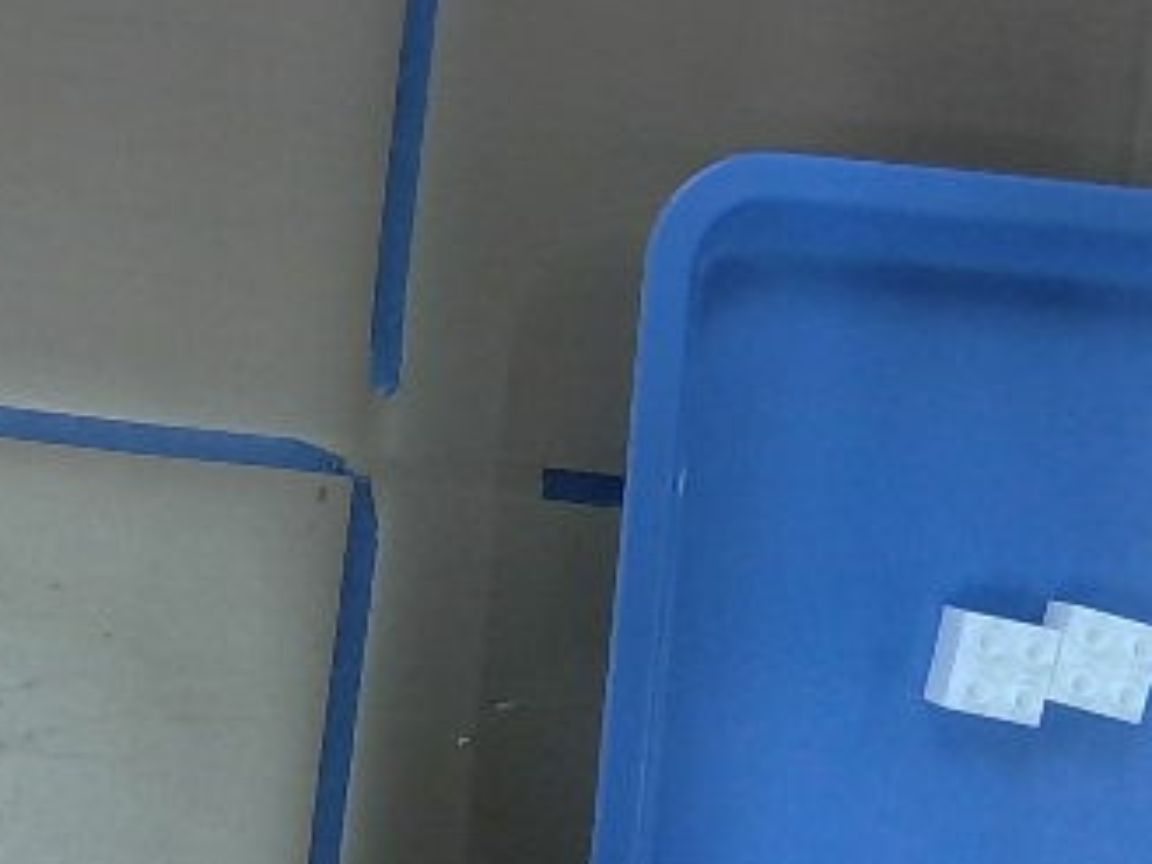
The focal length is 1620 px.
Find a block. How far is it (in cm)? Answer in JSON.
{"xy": [992, 673], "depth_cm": 52.2}
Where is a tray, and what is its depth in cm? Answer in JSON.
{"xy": [982, 393], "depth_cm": 53.6}
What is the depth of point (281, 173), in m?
0.522
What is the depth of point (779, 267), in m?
0.529
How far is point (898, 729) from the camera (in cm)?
54.2
